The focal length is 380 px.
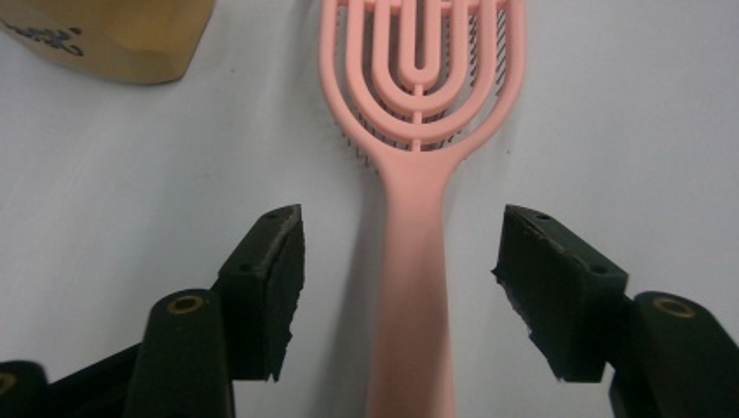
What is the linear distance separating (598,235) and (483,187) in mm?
54

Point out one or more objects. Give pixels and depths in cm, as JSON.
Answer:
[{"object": "handle", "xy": [410, 295], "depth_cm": 12.4}]

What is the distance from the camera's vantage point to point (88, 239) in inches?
5.85

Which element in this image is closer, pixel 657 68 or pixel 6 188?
pixel 6 188

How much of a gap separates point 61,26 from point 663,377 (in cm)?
17.5

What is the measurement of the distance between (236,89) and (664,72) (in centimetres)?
20.2

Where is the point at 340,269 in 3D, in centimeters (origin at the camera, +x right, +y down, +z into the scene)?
(-1.2, 2.4, 15.3)

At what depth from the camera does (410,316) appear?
0.401 ft

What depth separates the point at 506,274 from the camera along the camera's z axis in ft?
0.319

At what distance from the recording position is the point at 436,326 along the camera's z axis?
0.121 meters

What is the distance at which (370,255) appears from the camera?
155 mm

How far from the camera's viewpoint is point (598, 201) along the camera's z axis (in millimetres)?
166

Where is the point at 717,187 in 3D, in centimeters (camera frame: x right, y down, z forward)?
(15.9, -1.0, 17.1)

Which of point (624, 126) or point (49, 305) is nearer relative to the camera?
point (49, 305)

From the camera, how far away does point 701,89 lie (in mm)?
181

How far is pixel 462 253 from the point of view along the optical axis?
0.517ft

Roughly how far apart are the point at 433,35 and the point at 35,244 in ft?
0.568

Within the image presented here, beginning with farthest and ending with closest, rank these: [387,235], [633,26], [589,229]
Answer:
[633,26] > [589,229] > [387,235]
